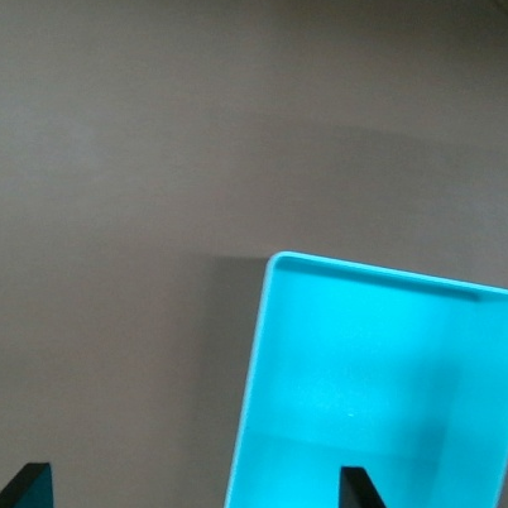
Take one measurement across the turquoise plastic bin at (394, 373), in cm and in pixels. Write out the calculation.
True size: about 25.5 cm
Opposite edges: (241, 417), (506, 465)
Size in the image = sqrt((506 - 241)^2 + (465 - 417)^2) = 269 px
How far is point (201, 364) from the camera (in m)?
0.526
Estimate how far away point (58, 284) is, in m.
0.519
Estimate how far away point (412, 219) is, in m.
0.503
